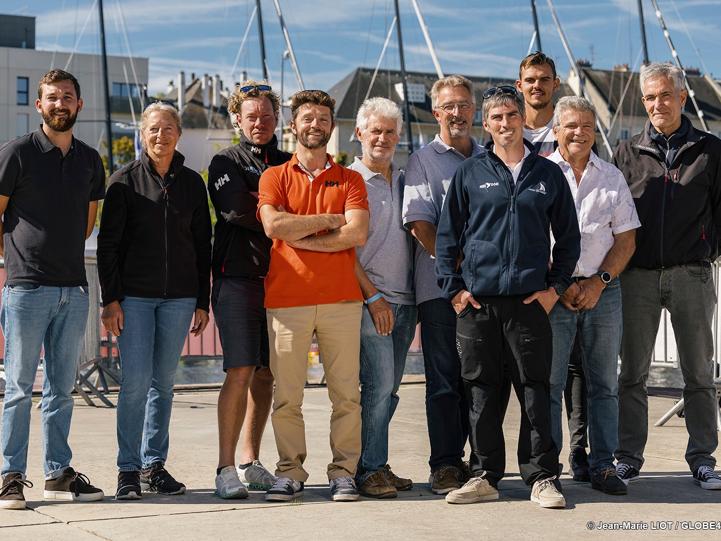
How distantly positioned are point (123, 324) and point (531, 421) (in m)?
2.37

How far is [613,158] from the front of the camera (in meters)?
6.18

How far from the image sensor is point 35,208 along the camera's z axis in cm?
510

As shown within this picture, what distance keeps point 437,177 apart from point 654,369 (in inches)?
387

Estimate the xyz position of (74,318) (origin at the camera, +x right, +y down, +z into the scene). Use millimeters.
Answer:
(-1594, 270, 5269)

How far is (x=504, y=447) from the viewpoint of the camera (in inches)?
207

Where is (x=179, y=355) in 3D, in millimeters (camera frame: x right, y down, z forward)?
(-1076, 502, 5610)

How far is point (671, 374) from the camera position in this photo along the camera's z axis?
14.5 meters

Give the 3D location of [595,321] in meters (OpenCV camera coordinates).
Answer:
(1.39, 0.30, 5.61)

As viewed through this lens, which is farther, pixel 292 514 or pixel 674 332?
pixel 674 332

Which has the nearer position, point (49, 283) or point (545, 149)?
point (49, 283)

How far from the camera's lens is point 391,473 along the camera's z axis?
5596mm

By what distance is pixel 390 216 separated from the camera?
18.4ft

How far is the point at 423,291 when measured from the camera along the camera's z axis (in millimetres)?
5602

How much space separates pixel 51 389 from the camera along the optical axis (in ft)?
17.3

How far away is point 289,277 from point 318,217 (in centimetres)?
38

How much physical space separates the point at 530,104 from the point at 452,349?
1797 millimetres

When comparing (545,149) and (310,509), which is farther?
(545,149)

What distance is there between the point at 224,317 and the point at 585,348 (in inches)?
84.8

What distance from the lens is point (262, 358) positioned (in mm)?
5678

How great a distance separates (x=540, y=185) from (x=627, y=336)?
51.0 inches
